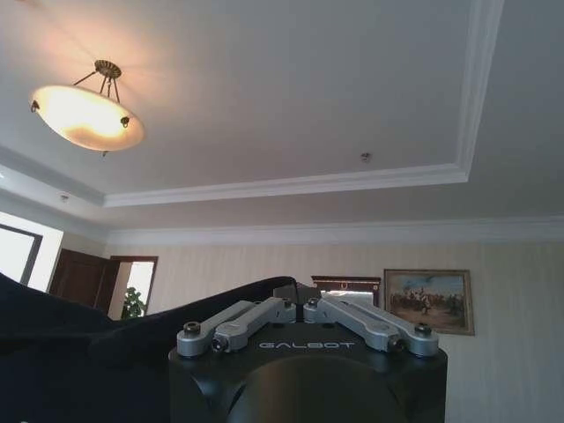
the lit bowl-shaped ceiling lamp @ (85,115) depth estimate: 1.7 metres
point (449,263) depth value: 3.4 metres
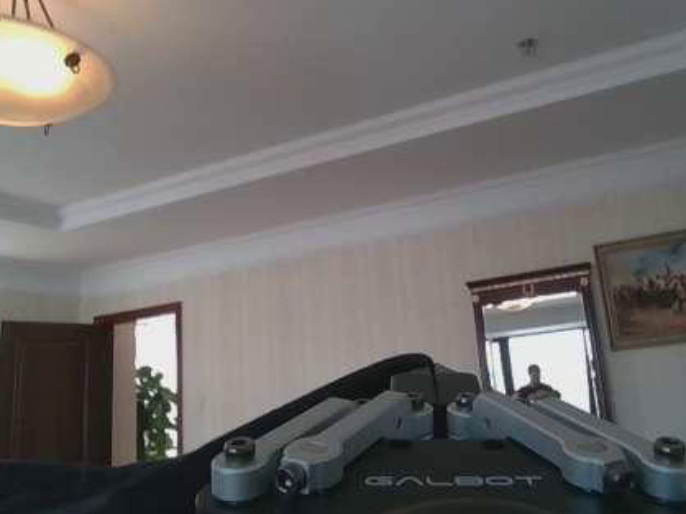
point (22,321) depth estimate: 5.0 metres
point (61,114) depth value: 2.0 metres
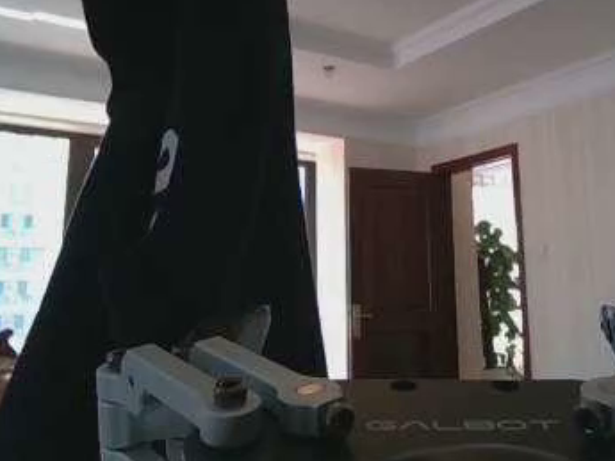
point (385,255) depth estimate: 5.0 metres
point (369,155) depth value: 5.0 metres
